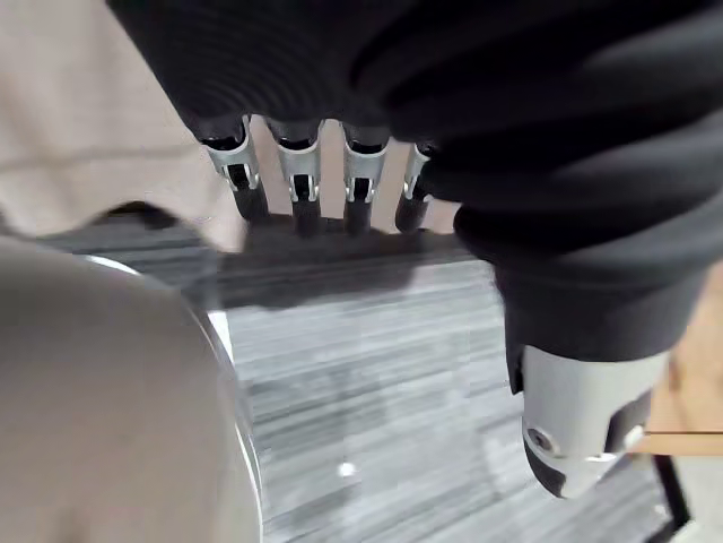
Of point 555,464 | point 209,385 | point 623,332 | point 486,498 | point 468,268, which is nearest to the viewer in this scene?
point 623,332

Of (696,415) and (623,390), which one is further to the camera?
(696,415)

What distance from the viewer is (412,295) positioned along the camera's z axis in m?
0.729

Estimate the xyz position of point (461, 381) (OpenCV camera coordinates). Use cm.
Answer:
(18.5, 20.4, 69.9)

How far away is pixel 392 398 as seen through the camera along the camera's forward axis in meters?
0.629

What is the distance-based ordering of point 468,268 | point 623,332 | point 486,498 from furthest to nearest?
point 468,268 > point 486,498 > point 623,332

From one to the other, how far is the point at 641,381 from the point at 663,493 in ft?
3.656

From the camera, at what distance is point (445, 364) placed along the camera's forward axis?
0.699 meters

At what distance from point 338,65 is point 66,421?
15.9cm

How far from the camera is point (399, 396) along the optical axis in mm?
636

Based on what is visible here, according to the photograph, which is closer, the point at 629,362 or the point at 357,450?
the point at 629,362

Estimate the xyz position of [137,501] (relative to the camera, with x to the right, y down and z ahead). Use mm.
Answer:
(-91, 86, 133)

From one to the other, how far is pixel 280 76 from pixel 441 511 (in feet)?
2.273

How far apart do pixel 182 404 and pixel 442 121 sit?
0.168 metres

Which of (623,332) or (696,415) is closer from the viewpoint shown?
(623,332)

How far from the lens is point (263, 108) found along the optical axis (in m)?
0.082

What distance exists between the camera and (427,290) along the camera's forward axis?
29.50 inches

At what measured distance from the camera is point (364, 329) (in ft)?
2.158

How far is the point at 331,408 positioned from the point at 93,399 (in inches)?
18.70

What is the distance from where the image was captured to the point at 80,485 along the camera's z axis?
12.3cm

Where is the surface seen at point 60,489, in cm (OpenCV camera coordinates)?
(-10.9, 7.3, 11.9)

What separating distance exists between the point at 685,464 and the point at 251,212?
4.017 feet

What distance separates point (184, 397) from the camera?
164mm
